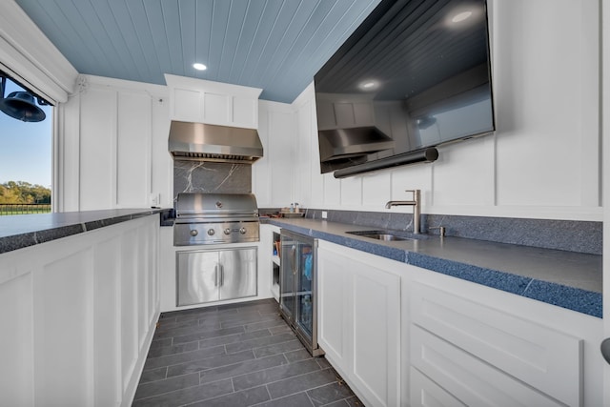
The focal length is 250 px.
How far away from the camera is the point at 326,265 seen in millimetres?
1750

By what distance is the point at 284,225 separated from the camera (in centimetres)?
246

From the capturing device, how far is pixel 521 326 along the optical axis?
67 cm

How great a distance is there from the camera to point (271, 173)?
3.78m

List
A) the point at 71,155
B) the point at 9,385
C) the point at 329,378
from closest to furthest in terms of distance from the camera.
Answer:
1. the point at 9,385
2. the point at 329,378
3. the point at 71,155

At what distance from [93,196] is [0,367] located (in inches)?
130

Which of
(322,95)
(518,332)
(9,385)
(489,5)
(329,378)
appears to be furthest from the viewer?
(322,95)

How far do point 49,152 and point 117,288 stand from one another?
2.84 meters

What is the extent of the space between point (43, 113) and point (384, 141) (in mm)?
3599

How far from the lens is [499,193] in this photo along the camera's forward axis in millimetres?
1252

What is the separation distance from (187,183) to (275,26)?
7.36 feet

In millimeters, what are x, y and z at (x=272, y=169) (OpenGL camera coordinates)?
(-502, 524, -3785)

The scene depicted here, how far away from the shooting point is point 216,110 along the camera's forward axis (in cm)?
311

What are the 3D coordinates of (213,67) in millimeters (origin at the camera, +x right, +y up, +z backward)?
(-1023, 1531, -2785)

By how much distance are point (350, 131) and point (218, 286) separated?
2260 mm

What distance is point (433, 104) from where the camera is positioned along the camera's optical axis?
140 centimetres

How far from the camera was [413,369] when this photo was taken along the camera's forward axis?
103cm

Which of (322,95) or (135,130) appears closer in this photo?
(322,95)

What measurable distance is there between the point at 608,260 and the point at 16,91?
3997 millimetres

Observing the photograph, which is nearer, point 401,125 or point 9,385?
point 9,385

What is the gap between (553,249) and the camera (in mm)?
1042

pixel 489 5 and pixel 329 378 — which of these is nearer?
pixel 489 5

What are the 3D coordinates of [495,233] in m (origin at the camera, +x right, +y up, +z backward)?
(0.96, -0.15, -1.26)
